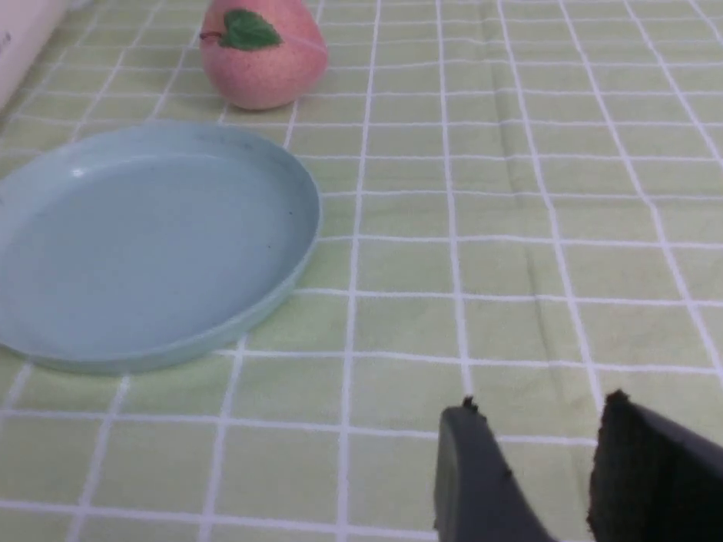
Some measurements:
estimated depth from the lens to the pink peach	41.5cm
